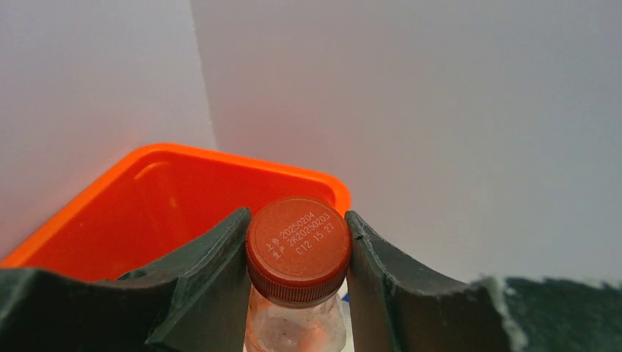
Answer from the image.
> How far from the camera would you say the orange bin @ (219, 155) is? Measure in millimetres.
440 mm.
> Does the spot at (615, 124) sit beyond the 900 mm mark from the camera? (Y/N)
N.
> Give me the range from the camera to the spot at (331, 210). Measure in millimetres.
121 mm.
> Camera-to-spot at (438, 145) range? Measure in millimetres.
497 mm.
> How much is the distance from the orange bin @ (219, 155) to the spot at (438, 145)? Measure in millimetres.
333 mm.
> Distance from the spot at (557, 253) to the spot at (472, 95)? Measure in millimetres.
343 mm.
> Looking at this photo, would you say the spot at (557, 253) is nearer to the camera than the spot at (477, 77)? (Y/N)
N.
